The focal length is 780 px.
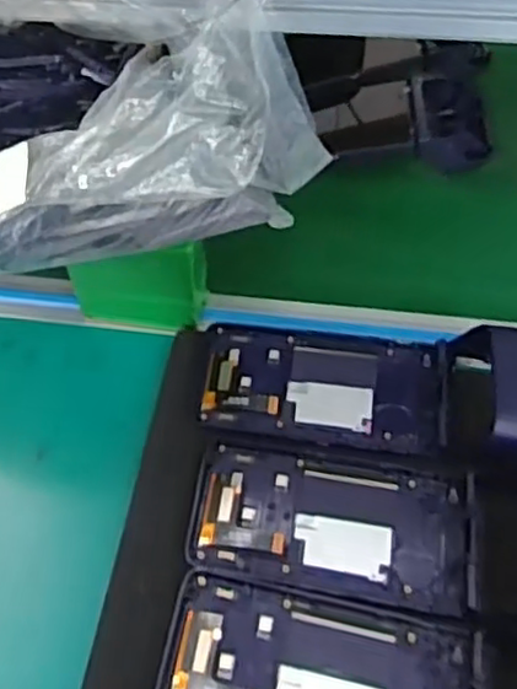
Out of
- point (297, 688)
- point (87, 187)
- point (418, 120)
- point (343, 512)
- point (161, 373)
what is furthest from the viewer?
point (418, 120)

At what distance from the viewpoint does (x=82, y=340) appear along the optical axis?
588 mm

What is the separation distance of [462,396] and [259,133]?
0.719 feet

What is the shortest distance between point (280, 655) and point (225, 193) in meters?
0.264

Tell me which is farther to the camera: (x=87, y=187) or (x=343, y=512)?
(x=343, y=512)

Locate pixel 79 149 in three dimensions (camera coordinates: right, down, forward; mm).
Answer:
(-101, -109, 423)

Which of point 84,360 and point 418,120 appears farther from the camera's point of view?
point 418,120

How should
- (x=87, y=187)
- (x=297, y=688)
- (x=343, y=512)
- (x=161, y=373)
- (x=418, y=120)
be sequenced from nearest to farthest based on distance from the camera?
(x=87, y=187)
(x=297, y=688)
(x=343, y=512)
(x=161, y=373)
(x=418, y=120)

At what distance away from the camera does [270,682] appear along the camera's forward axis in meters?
0.467

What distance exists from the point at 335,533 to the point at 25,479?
0.755ft

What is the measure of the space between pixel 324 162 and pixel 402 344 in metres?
0.140

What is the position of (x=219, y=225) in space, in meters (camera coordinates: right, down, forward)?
(-0.025, -0.076, 0.488)

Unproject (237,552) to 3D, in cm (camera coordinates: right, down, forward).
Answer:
(-1.4, 12.0, 49.5)

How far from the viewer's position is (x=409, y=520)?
50.7 centimetres

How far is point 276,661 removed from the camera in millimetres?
472

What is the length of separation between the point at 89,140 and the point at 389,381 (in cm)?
26.1

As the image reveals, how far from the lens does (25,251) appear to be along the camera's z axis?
0.445 metres

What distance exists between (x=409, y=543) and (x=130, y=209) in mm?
258

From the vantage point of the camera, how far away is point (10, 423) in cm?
58.8

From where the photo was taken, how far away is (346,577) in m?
0.491

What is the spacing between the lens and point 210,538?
50.1 cm

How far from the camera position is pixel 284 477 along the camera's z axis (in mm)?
519
